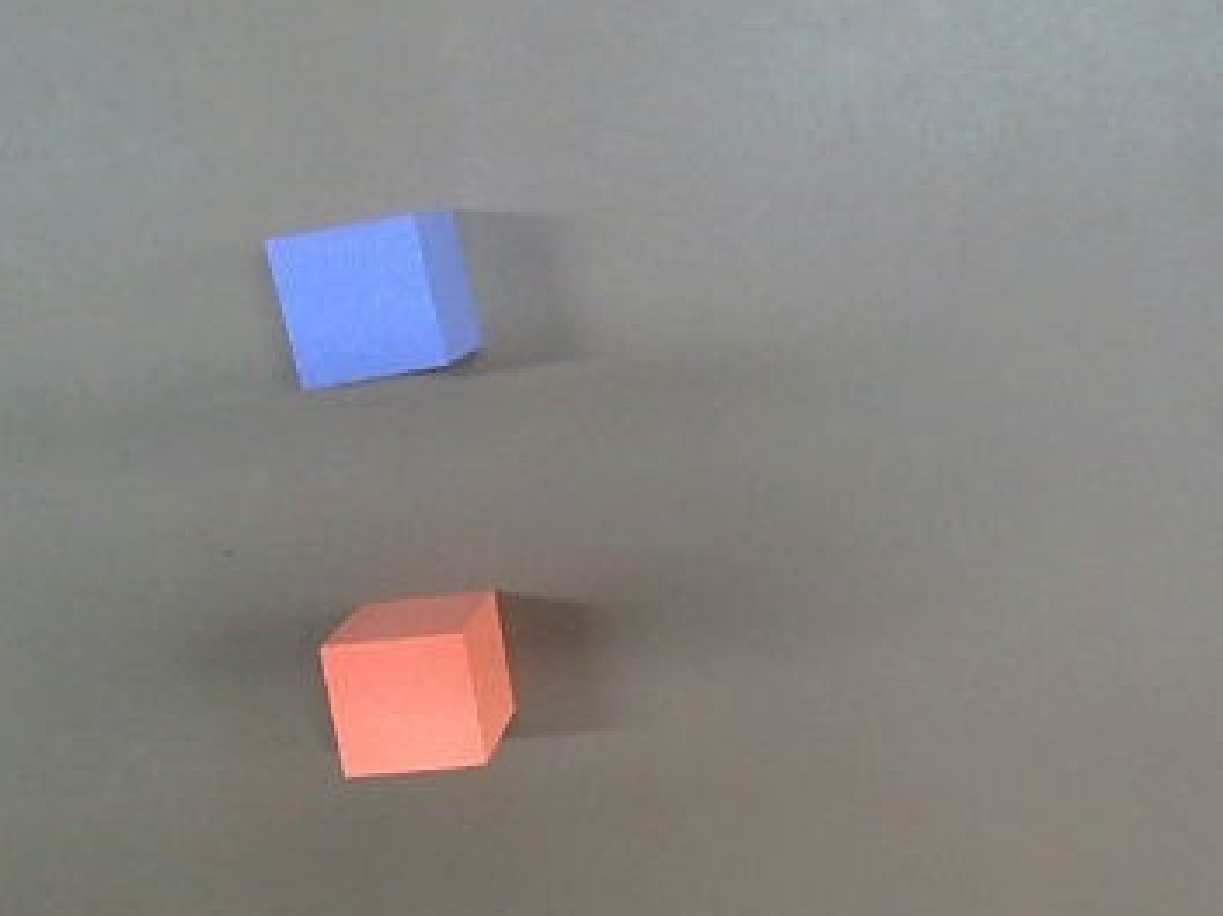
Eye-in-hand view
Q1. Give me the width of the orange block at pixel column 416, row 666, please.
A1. 7.6 cm.

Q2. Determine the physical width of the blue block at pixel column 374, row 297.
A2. 7.4 cm.

